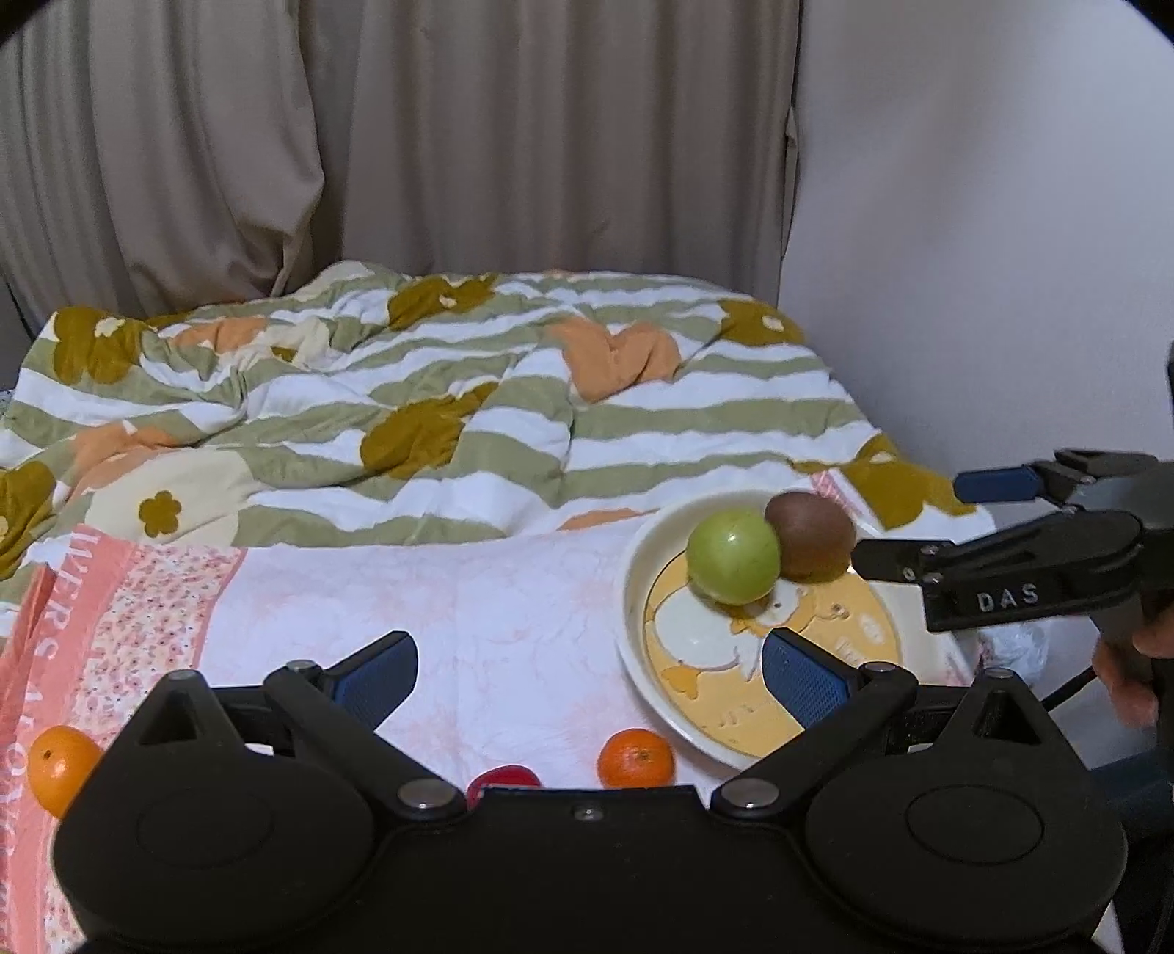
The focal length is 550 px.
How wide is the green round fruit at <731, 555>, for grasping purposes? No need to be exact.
54 millimetres
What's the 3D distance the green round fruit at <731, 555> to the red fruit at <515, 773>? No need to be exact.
160 millimetres
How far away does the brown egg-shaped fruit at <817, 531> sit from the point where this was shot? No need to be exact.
315 millimetres
